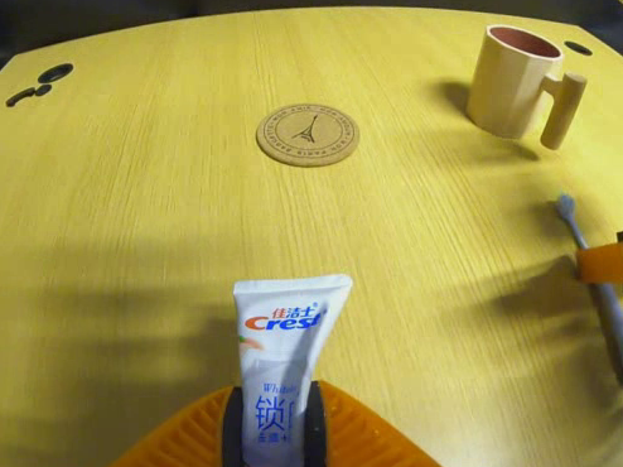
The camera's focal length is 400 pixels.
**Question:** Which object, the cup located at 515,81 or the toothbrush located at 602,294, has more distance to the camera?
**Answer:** The cup

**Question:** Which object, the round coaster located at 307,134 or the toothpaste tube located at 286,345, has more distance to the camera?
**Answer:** The round coaster

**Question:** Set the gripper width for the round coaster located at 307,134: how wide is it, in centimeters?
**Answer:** About 9.3 centimeters

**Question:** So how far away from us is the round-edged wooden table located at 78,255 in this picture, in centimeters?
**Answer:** About 27.4 centimeters

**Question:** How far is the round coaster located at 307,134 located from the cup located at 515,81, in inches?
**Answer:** About 7.8 inches

